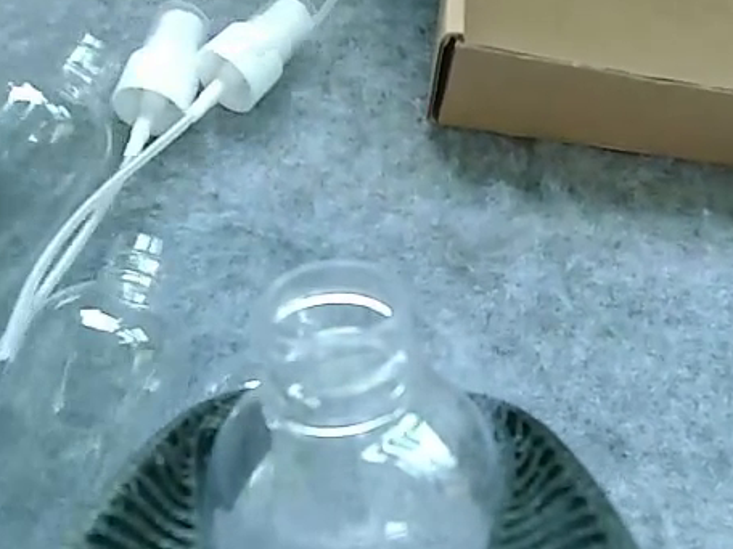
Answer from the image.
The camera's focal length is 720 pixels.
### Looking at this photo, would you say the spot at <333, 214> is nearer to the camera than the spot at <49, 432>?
No

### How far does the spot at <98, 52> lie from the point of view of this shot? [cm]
24.4 cm

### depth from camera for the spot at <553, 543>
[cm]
9.0 cm

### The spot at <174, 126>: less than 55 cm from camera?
Yes

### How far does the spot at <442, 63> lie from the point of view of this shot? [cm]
21.4 cm

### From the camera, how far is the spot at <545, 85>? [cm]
21.2 cm

